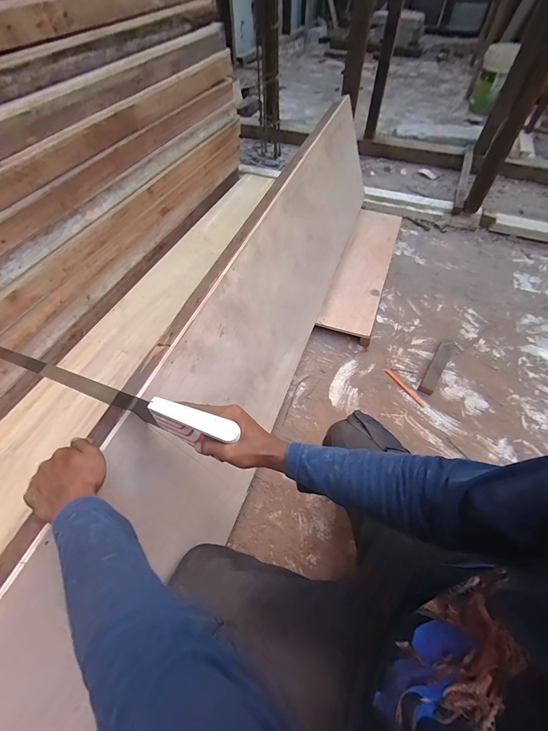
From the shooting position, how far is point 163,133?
1.068m

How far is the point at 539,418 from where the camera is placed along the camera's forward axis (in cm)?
93.4

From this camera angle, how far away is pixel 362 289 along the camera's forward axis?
3.989 ft

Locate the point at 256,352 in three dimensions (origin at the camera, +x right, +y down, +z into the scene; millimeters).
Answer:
(-42, -31, 768)

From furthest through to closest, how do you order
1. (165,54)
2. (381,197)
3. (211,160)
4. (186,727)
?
(381,197) > (211,160) > (165,54) > (186,727)

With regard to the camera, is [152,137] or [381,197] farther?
[381,197]

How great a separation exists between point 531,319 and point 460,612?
3.842 ft

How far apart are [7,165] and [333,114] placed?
98.0 cm

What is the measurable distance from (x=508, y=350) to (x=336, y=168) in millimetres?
899

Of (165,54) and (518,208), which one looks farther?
(518,208)

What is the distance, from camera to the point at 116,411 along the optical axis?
0.496 meters

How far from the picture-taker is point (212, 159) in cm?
138.8

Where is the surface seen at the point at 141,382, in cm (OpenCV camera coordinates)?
(-21.8, 2.8, 51.7)

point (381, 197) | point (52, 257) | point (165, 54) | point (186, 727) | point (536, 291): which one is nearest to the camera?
point (186, 727)

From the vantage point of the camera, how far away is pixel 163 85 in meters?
1.027

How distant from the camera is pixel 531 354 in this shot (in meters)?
1.065

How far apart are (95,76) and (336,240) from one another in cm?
84.9

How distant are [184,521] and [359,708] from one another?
1.217ft

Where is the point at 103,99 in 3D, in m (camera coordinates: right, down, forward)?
(-0.469, -0.730, 0.862)

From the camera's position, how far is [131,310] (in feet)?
3.428

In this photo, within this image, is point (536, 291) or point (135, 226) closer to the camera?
point (135, 226)

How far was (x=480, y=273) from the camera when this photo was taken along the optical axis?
4.232ft

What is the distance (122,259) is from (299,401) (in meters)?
0.767
